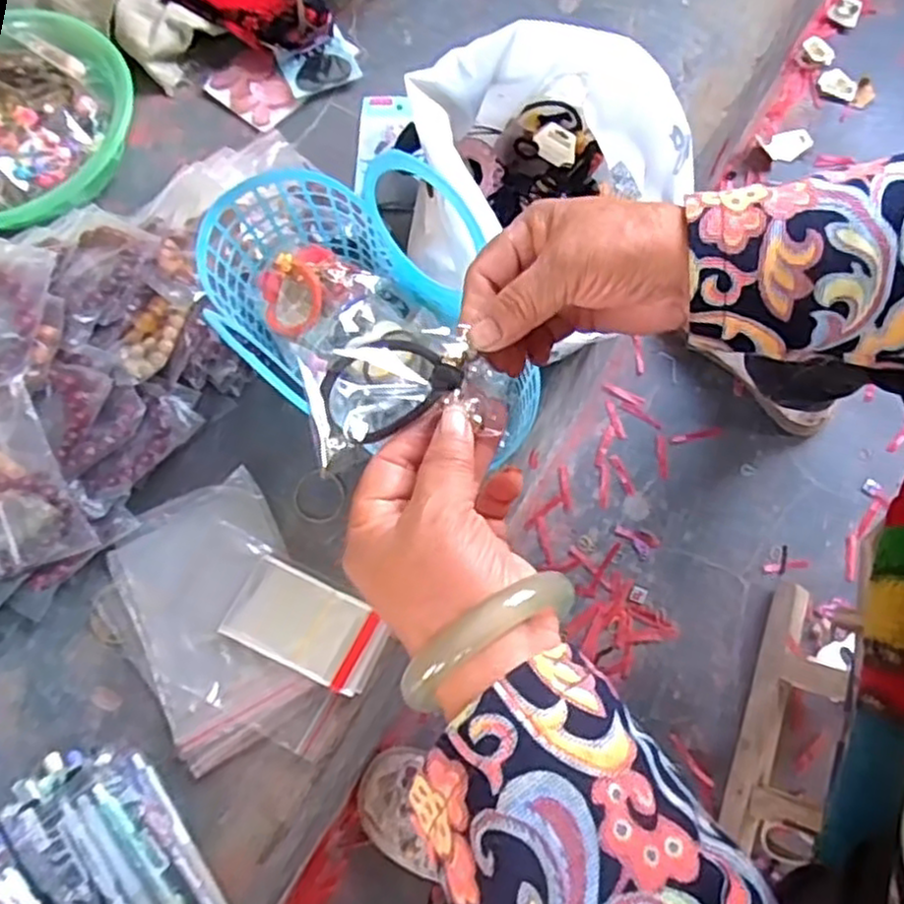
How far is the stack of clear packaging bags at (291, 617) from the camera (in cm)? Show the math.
Edges: (240, 592), (375, 661)
Real size ≈ 12.0 cm
Size in the image = √((375 - 240)² + (661 - 592)²) = 152 px
Focal length ≈ 720 px
Depth = focal length × real size / size in the image = 720 × 12.0 / 152 = 56.8 cm
